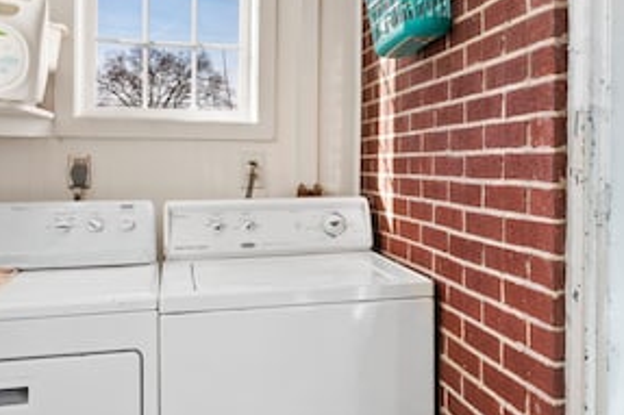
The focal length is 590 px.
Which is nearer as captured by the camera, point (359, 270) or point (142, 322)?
point (142, 322)

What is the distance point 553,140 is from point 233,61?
5.11 feet

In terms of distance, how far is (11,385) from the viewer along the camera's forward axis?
1417 millimetres

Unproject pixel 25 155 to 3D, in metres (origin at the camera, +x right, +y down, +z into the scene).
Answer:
(-1.02, -0.20, 2.17)

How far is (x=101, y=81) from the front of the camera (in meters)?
2.29

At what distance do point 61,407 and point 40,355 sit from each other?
131mm

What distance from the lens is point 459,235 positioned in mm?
1525

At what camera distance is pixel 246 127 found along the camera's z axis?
7.58 ft

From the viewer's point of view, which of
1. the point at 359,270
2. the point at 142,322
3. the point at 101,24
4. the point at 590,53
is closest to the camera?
the point at 590,53

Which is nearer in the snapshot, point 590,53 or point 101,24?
point 590,53

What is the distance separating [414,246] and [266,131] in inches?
32.1

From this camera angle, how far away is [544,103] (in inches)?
44.1

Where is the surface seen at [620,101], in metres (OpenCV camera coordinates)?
(0.56, -0.20, 1.03)

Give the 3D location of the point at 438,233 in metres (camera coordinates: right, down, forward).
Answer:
(0.36, 0.07, 1.66)

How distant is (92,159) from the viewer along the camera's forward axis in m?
2.22

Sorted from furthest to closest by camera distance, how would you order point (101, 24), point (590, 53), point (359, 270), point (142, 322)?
point (101, 24) → point (359, 270) → point (142, 322) → point (590, 53)

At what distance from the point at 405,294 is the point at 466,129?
19.1 inches

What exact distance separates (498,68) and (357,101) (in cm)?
115

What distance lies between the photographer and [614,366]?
107 centimetres

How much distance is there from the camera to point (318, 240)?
2.09 metres

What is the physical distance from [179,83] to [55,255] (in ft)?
2.68

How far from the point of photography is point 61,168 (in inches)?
86.5

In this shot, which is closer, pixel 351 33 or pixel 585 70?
pixel 585 70
